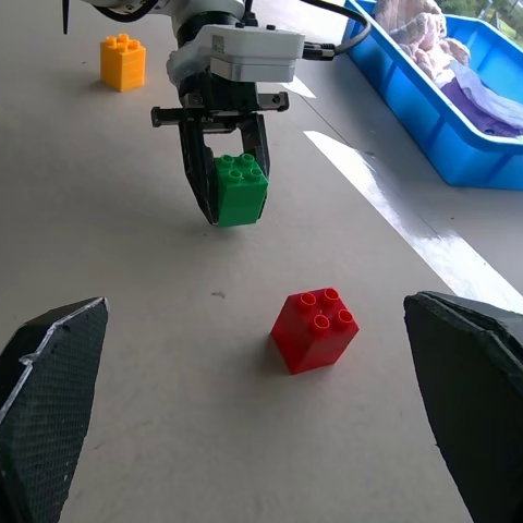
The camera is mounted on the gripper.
If the red cube at [313, 331] were slid to the yellow-orange cube at [122, 55], which way would it move in the image, down or up?
Options: down | up

up

in the frame, does the studded green cube at [243, 184] sit left or right of the yellow-orange cube at [122, 55]?
Options: left | right

right

Measured against the yellow-orange cube at [122, 55], does the red cube at [313, 331] sit left or right in the frame?
Options: left | right

right

Does the yellow-orange cube at [122, 55] have to move farther from or closer to the camera to get to the red cube at [313, 331]?
Options: farther | closer

closer

Does the red cube at [313, 331] have a width above 9.7 cm?
Options: Yes | No

No

Is the yellow-orange cube at [122, 55] less than 2 cm wide from edge to edge?
Options: No | Yes

No

